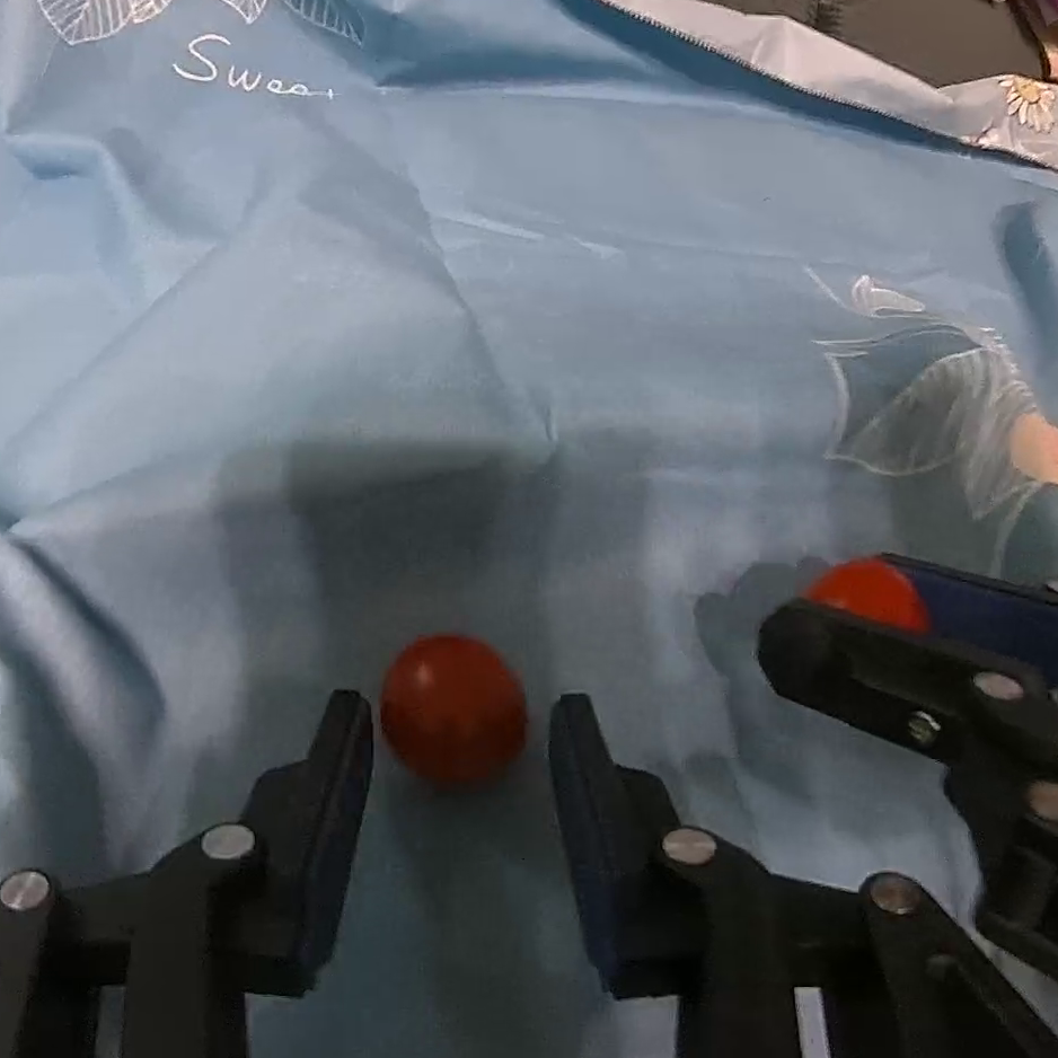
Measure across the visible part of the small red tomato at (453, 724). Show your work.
Real size ≈ 2.7 cm
Opposite edges: (453, 635), (453, 784)
Size in the image = 784 − 635 = 149 px
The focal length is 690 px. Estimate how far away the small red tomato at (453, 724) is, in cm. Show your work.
Depth = focal length × real size / size in the image = 690 × 2.7 / 149 = 12.5 cm
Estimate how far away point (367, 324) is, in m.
0.152
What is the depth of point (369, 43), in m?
0.280
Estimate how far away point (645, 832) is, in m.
0.081
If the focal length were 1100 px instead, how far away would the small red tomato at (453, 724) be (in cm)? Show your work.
Depth = focal length × real size / size in the image = 1100 × 2.7 / 149 = 19.9 cm
